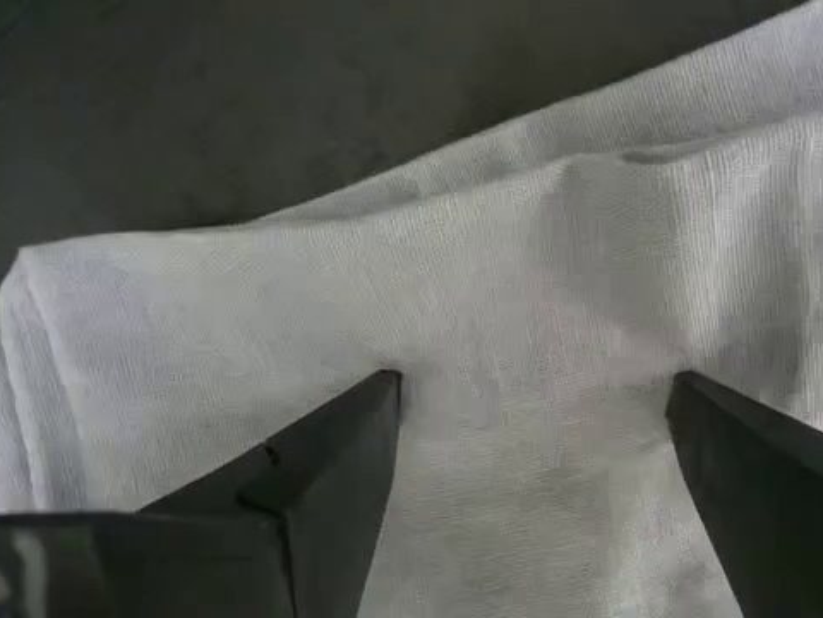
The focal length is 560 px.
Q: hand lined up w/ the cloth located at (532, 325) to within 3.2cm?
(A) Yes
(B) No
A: A
